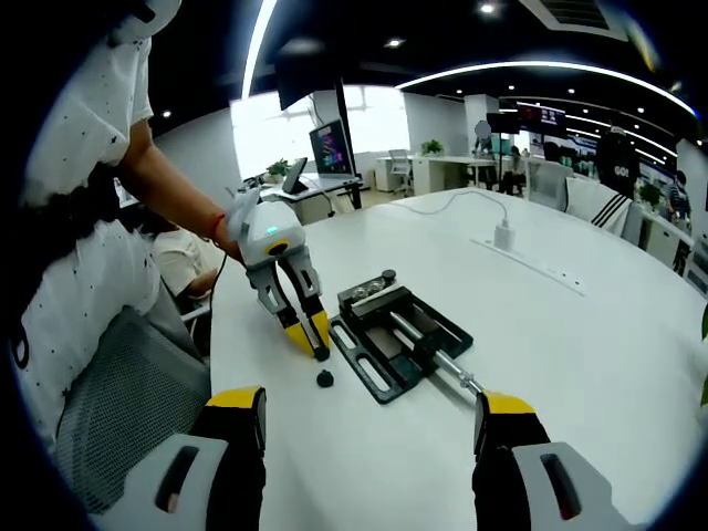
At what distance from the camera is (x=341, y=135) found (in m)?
0.736

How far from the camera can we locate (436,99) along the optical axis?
4.212 meters

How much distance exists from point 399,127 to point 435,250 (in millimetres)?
4967

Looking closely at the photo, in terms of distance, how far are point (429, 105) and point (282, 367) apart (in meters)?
6.009

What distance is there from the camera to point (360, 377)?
0.796ft

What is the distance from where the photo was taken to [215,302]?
415 millimetres

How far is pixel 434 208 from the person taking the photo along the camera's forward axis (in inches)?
30.01

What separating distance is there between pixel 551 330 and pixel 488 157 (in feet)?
13.073

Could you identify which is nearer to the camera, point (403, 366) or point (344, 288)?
point (403, 366)

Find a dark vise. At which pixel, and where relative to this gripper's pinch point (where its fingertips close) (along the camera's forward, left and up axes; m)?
[401, 323], offset (0.134, -0.037, 0.013)

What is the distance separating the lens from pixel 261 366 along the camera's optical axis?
0.268 m

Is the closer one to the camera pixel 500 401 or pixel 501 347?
pixel 500 401

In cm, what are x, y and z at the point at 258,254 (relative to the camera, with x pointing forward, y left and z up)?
(23.1, 11.3, 2.7)

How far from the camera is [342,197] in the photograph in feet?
7.681

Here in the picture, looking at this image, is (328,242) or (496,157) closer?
(328,242)

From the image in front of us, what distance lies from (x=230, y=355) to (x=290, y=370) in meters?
0.105

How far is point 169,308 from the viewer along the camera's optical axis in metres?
0.283

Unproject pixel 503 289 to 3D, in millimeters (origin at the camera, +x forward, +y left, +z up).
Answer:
(342, -232, -15)
